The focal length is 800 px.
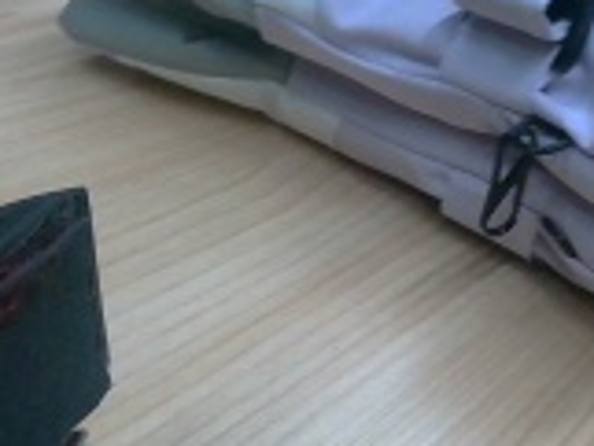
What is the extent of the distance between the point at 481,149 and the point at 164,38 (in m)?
0.117

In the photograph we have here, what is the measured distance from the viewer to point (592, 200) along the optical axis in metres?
0.159

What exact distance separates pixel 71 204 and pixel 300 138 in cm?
17.2

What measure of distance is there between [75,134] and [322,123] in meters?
0.078

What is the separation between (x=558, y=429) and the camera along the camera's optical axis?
158 mm

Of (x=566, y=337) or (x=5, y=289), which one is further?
(x=566, y=337)

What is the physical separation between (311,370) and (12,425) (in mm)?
104

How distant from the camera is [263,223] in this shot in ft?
0.712

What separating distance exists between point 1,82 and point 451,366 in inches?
7.44

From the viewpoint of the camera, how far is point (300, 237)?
21.2 cm

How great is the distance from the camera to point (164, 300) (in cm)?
19.4

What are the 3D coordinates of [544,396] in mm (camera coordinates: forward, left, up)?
(165, -52, -37)

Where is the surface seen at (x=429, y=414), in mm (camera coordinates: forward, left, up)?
(163, -28, -39)

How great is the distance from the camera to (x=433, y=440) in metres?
0.158

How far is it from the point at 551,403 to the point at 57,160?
156 mm

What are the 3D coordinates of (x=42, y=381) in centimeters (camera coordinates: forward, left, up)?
(7.8, 2.3, -1.4)

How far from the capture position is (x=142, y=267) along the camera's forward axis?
20.4cm

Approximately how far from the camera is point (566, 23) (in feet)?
0.513

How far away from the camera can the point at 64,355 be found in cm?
8.1
